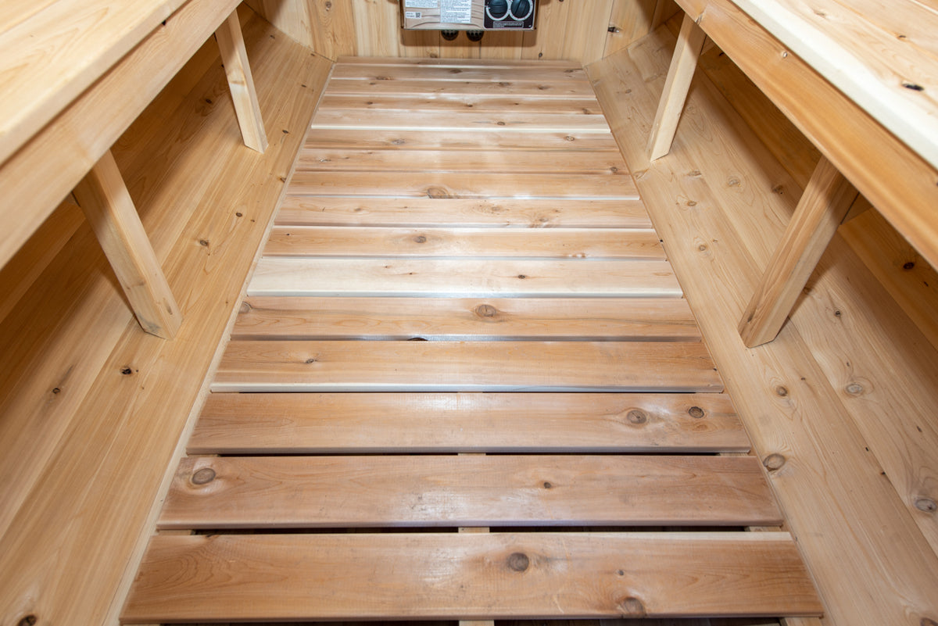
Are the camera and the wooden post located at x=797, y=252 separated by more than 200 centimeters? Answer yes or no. No
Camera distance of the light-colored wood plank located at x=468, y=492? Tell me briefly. The depth of the light-colored wood plank located at x=468, y=492 is 89.2 centimeters.
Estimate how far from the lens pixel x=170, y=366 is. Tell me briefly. Pixel x=170, y=366 is at a depth of 100.8 centimeters.
